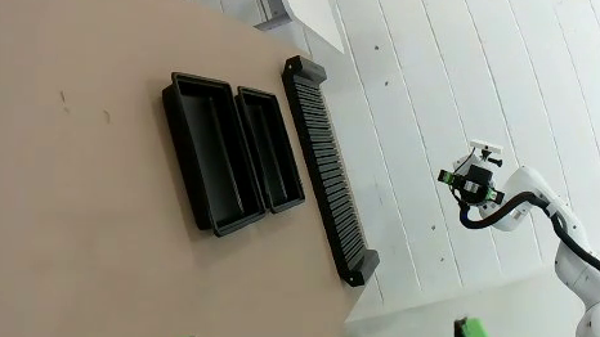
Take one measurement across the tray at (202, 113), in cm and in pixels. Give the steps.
True size ≈ 18.6 cm
Opposite edges: (191, 76), (234, 230)
Size in pixels = √((234 − 191)² + (230 − 76)²) = 160 px
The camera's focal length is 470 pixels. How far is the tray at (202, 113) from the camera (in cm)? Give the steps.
Depth = focal length × true size / size in pixels = 470 × 18.6 / 160 = 54.6 cm
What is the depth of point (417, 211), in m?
2.056
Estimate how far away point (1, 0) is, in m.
0.283
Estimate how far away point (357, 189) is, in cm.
212.4
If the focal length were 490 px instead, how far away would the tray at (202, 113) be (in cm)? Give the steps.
Depth = focal length × true size / size in pixels = 490 × 18.6 / 160 = 57.0 cm
